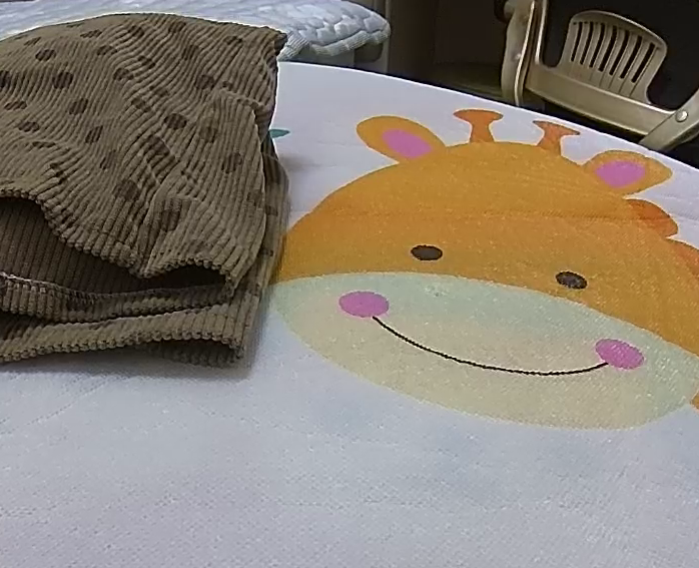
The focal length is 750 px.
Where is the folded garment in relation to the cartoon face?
The folded garment is to the left of the cartoon face, on the same white surface.
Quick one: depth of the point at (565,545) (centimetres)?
About 17.7 cm.
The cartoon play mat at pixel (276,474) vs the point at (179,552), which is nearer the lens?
The point at (179,552).
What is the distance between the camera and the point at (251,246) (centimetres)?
About 26.6 cm.
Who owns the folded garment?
I can't tell from the photo who owns it.
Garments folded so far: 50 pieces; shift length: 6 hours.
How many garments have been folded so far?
50 pieces
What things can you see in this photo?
There is a folded brown corduroy garment with dark dots, a white surface with a cartoon giraffe face, a pale quilted item and a beige plastic object with a slatted panel.
